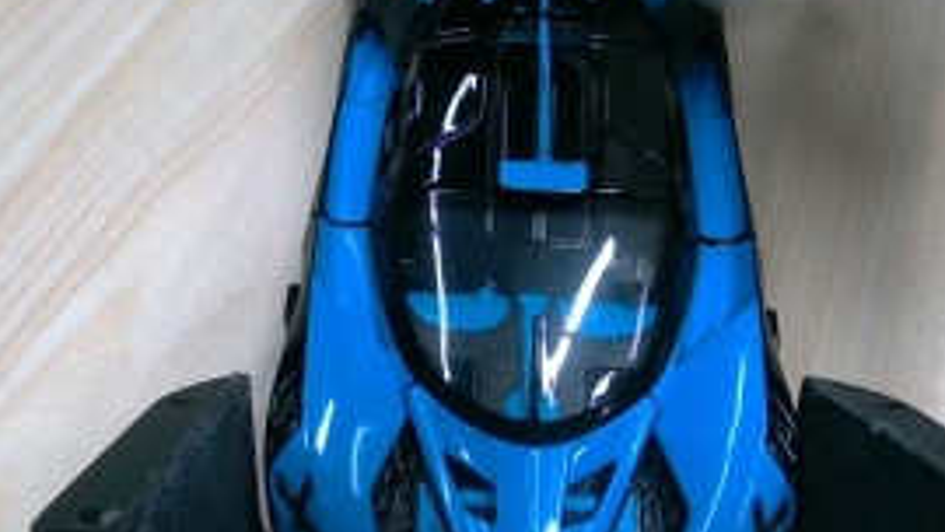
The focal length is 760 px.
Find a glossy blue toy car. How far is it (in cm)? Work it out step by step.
Position in the image: (530, 456)
Edges: (288, 339), (771, 339)
Apparent span = 771 − 288 = 483 px
Physical span ≈ 5.8 cm
Distance = focal length × physical span / apparent span = 760 × 5.8 / 483 = 9.1 cm
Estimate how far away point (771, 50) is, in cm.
15.8
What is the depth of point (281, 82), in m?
0.152
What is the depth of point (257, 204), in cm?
13.9
